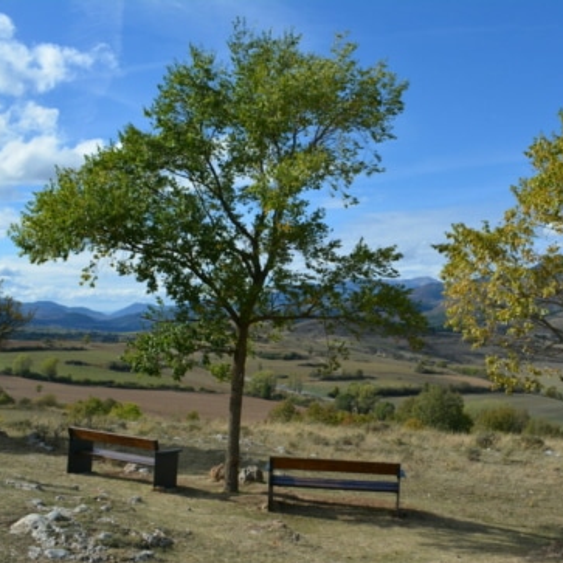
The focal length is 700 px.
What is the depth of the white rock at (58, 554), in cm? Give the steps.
Endpoints: (43, 553), (69, 553)
True size ~ 30.8 cm
Size in pixels = 69 - 43 = 26 px
Distance from the camera = focal length * true size / size in pixels = 700 * 30.8 / 26 = 829.2 cm
